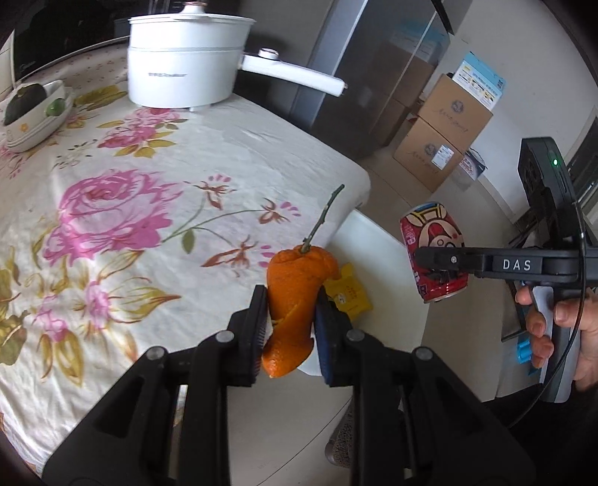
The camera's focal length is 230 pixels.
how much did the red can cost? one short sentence I can't tell the can's price from a photo.
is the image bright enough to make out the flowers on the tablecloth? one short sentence Yes, the lighting is good enough to see the flowers clearly.
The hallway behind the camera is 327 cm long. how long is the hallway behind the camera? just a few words 327 cm
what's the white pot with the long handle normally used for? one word Cooking
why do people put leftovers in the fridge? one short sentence The cold slows bacteria, so the food keeps longer.
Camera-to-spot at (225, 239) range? around 0.208 meters
